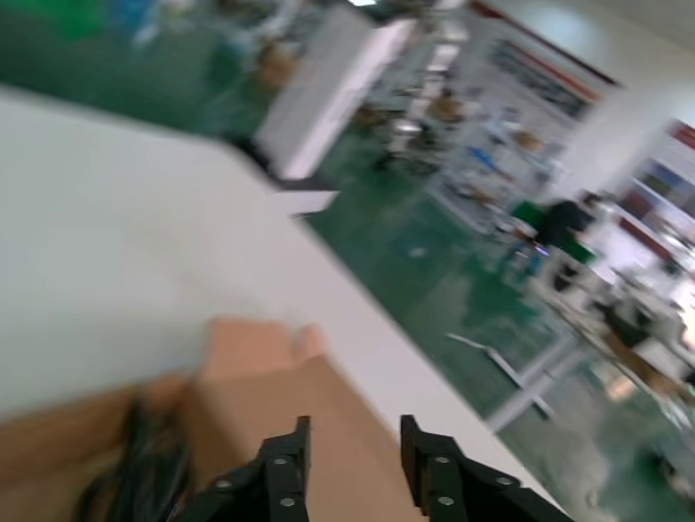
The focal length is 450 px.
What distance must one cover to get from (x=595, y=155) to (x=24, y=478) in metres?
6.466

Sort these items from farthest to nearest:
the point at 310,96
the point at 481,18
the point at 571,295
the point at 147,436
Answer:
the point at 481,18 → the point at 310,96 → the point at 571,295 → the point at 147,436

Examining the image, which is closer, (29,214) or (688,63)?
(29,214)

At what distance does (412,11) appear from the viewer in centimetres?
214.5

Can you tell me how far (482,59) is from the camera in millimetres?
6204

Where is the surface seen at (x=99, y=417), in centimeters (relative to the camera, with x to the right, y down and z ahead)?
(-14.7, 9.3, 26.0)

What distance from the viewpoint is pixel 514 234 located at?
5565 millimetres

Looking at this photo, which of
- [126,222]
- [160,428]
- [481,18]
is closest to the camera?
[160,428]

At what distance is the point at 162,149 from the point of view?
2.269ft

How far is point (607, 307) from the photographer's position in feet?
5.052

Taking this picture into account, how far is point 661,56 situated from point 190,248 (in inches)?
261.24

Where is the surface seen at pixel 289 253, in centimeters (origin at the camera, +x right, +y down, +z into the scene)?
(-8.7, -1.2, 66.8)

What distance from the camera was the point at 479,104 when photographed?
20.334ft

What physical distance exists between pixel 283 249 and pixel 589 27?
656.9 centimetres

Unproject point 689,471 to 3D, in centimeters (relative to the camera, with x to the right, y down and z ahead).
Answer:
(202.2, 124.1, 261.1)

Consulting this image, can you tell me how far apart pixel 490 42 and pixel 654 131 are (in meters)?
2.385

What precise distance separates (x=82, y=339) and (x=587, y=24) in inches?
272.14

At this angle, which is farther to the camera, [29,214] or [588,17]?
[588,17]

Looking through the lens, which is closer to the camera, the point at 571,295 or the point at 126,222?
the point at 126,222

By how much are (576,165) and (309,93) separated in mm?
4745

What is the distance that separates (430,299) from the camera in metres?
2.876

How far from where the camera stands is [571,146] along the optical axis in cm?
573.6

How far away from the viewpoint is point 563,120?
5777 millimetres
